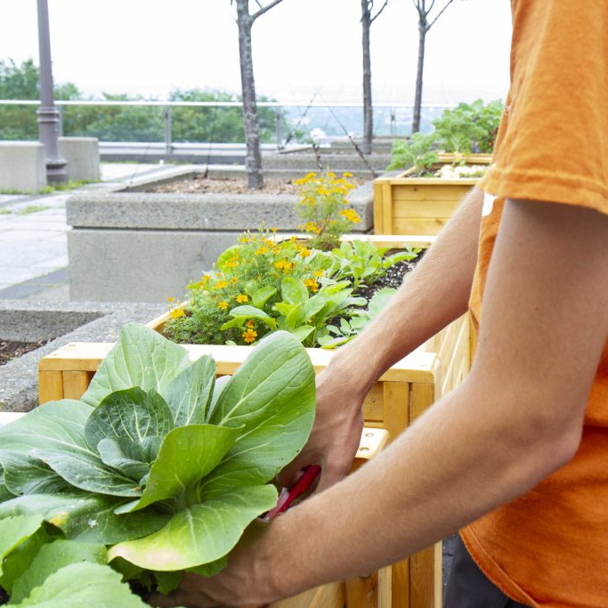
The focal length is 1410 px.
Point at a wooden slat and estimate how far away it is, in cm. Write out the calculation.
Position in the image: (226, 361)
Edges: (43, 358), (431, 367)
Size in the image = √((431 − 43)² + (367 − 358)²) = 388 px
Actual size ≈ 61.4 cm
Depth = focal length × actual size / size in the image = 1410 × 61.4 / 388 = 223.1 cm
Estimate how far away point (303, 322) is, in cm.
253.6
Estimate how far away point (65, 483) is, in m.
1.673
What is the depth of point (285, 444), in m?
1.692
